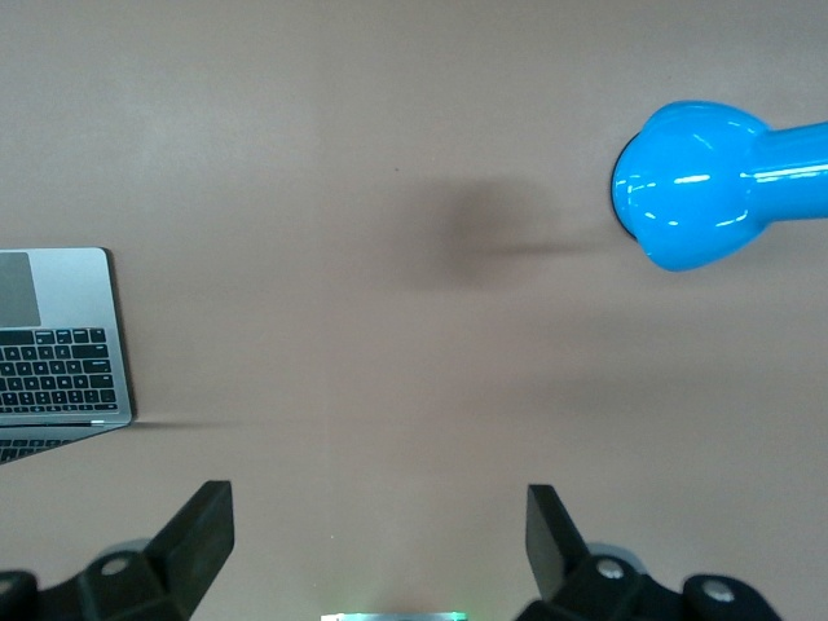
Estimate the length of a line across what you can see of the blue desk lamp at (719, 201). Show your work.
Real size: about 9.6 cm
Edge pixels: (719, 104), (719, 259)
Size in pixels = 259 - 104 = 155 px
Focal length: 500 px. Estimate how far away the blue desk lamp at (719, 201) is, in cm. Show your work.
Distance = focal length * real size / size in pixels = 500 * 9.6 / 155 = 31.0 cm
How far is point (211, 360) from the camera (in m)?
0.589
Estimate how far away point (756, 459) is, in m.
0.636
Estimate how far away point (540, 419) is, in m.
0.616
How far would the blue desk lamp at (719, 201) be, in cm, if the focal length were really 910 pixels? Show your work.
Distance = focal length * real size / size in pixels = 910 * 9.6 / 155 = 56.4 cm
